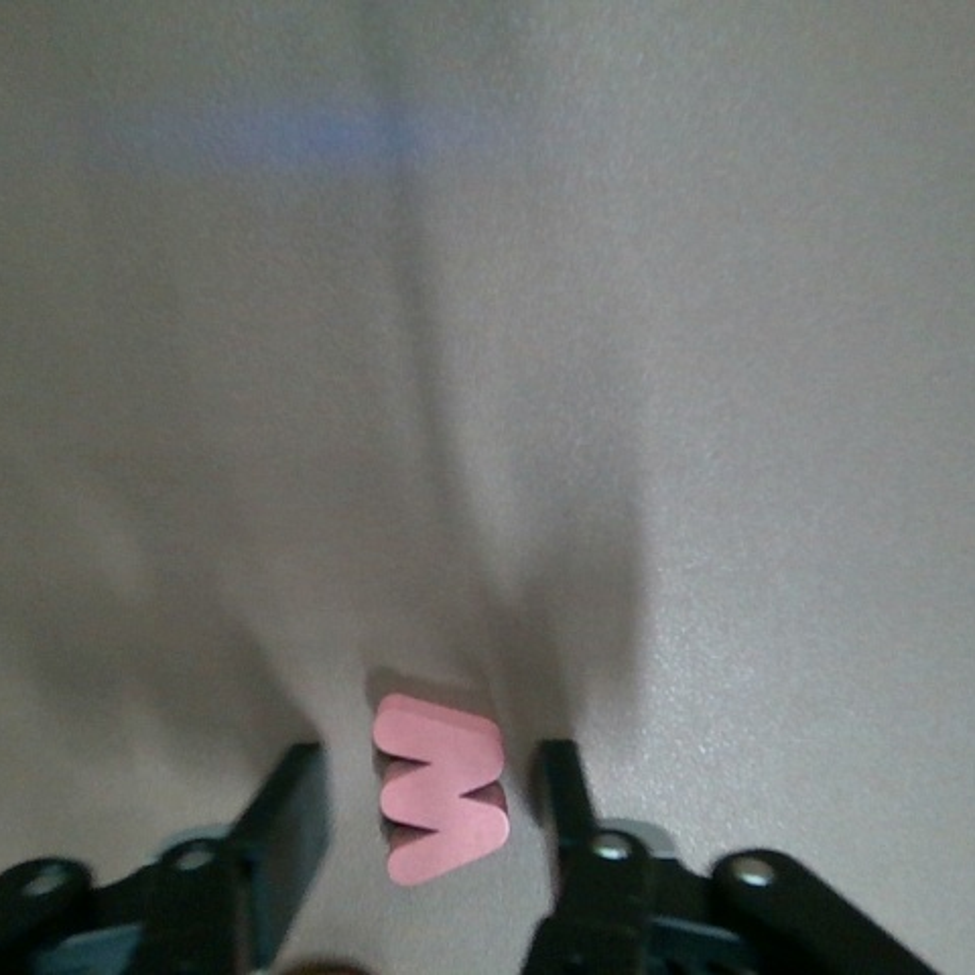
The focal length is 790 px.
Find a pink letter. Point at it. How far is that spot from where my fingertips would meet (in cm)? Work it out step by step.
Where the fingertips would meet: pixel (432, 777), depth ≈ 16.4 cm
Pink letter: pixel (437, 789), depth ≈ 15.1 cm
Forward = object depth − fingertip depth = 15.1 − 16.4 = -1.3 cm
Right of the fingertips ≈ 0.2 cm
Down from the fingertips ≈ -0.2 cm
Distance = √(forward² + right² + down²) = √((-1.3)² + 0.2² + (-0.2)²) = 1.3 cm
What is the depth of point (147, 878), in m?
0.116
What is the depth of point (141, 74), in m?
0.137
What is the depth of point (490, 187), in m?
0.141
